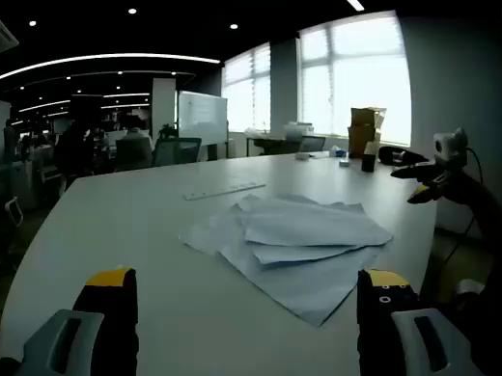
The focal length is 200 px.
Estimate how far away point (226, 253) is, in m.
0.325
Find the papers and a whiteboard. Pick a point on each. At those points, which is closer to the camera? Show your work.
Papers: pixel (297, 240), depth ≈ 35.9 cm
Whiteboard: pixel (203, 118), depth ≈ 224.3 cm
Compare the depths: 35.9 < 224.3
Closer: papers
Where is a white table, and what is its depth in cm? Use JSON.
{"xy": [109, 235], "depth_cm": 34.6}
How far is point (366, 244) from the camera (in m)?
0.322
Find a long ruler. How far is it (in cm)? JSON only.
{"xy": [223, 191], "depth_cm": 66.5}
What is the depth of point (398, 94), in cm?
172.9
